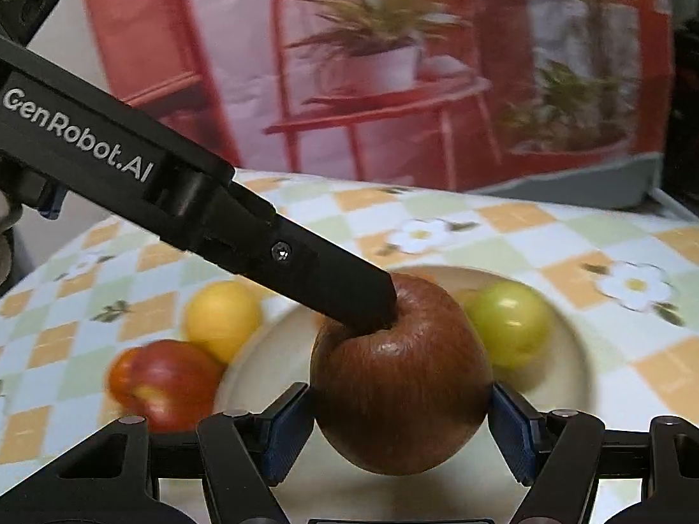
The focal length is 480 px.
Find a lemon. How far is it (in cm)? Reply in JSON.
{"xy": [222, 317], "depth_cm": 27.1}
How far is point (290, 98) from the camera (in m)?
0.853
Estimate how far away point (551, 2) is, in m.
0.844
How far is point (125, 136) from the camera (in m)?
0.073
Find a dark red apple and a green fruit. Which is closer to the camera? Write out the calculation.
Dark red apple: pixel (399, 395), depth ≈ 11.6 cm
Green fruit: pixel (509, 317), depth ≈ 23.3 cm
Depths: 11.6 < 23.3
Closer: dark red apple
